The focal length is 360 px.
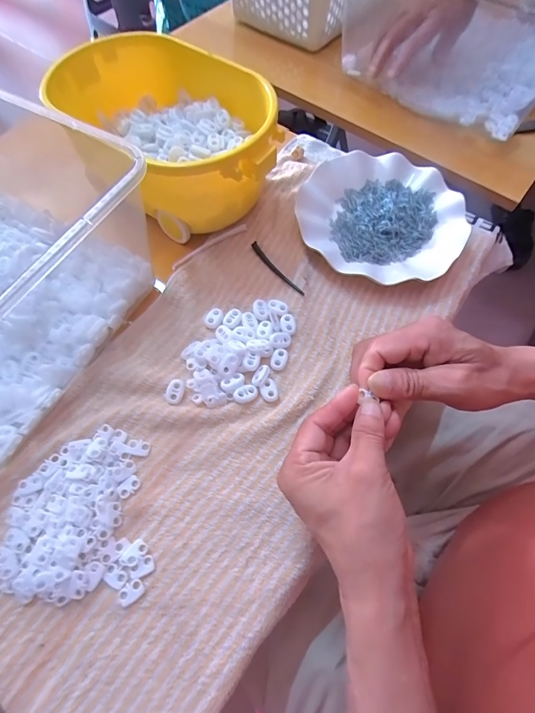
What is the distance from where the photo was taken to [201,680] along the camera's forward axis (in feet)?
0.807

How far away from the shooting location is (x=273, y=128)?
339mm

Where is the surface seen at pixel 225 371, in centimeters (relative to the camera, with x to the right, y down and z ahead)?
(-3.7, 1.4, 32.6)

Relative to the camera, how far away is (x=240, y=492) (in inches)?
11.64

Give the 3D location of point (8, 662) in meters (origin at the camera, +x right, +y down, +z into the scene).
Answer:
(-0.177, 0.209, 0.248)

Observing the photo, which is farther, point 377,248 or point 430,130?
point 430,130

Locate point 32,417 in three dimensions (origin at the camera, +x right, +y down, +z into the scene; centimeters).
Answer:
(-19.5, 5.1, 30.2)

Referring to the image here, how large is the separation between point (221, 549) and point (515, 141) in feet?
1.995

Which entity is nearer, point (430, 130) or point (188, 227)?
point (188, 227)

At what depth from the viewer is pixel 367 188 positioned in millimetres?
427

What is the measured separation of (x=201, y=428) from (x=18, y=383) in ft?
0.554

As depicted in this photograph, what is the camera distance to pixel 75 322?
33.6 cm

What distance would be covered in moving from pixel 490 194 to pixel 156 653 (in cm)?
58.8

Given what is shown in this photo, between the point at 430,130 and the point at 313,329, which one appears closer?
the point at 313,329

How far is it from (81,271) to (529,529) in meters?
0.434

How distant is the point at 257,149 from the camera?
1.065 feet

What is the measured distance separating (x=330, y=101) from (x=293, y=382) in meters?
0.441

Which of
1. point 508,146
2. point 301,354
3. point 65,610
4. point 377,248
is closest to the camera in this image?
point 65,610

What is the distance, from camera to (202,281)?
14.86 inches

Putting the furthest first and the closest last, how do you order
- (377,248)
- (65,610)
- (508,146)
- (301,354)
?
(508,146), (377,248), (301,354), (65,610)

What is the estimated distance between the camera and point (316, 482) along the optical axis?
0.235 metres

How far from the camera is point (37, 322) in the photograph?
1.098ft

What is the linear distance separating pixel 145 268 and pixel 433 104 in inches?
18.57
